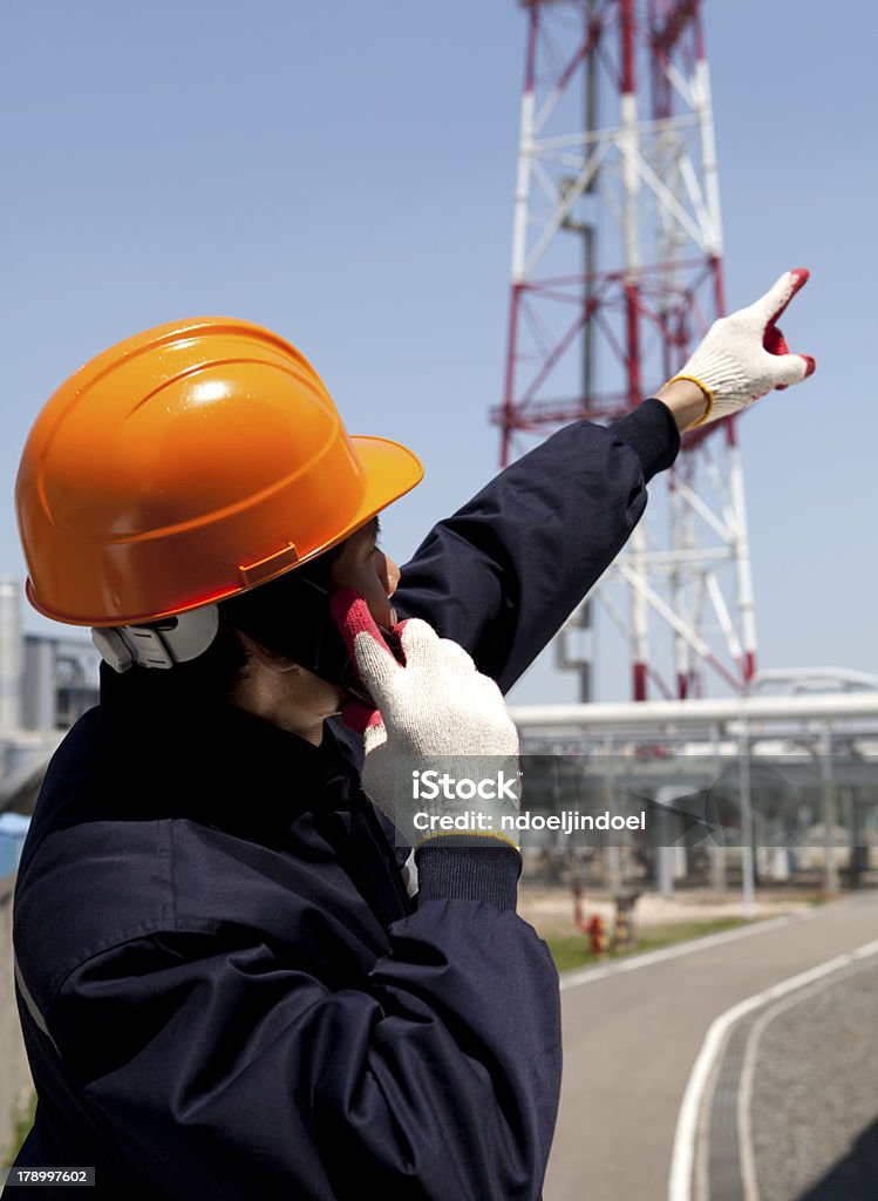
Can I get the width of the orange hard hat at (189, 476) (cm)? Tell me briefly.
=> Just about 18 cm.
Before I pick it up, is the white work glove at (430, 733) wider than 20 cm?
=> Nope.
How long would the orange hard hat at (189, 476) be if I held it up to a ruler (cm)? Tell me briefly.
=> About 26 cm, I think.
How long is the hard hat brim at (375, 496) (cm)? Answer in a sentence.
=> I'd put the hard hat brim at (375, 496) at 29 cm.
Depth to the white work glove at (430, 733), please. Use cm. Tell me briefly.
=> Estimated at 119 cm.
